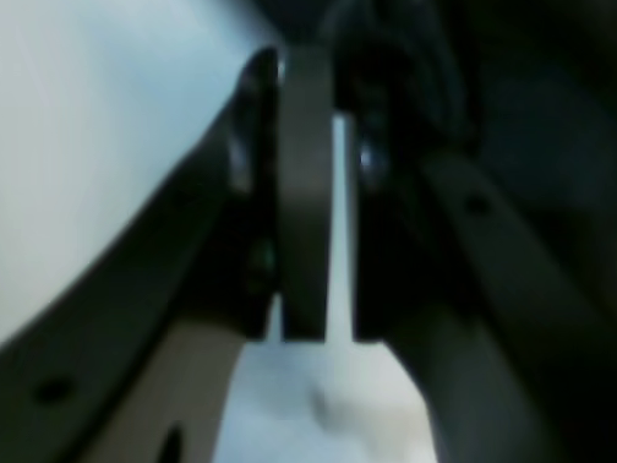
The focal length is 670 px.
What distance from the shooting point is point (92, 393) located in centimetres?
5.9

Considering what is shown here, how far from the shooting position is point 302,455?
0.971 feet

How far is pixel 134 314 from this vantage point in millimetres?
68

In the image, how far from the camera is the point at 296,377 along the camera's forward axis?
290mm

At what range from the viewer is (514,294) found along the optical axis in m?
0.068

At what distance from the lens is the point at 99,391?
59 mm

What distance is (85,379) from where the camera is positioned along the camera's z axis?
0.199ft
